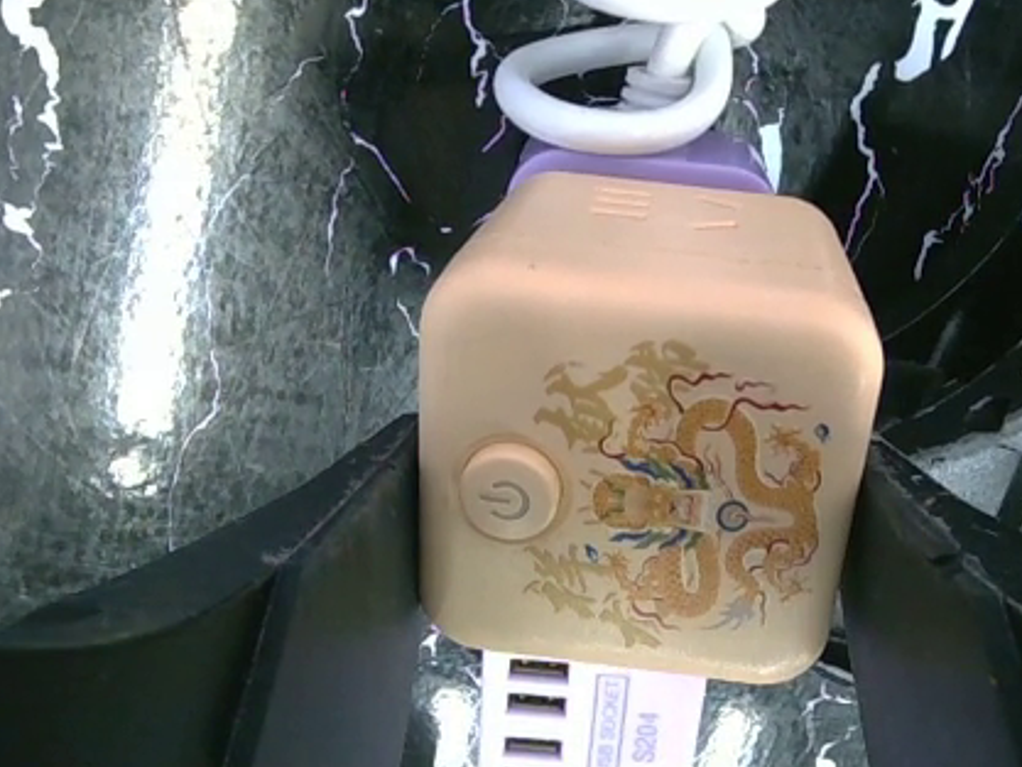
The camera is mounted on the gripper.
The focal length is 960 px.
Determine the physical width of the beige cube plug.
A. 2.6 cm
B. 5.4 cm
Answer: B
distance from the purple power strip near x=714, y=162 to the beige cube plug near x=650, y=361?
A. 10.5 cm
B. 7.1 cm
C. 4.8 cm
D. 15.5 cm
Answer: B
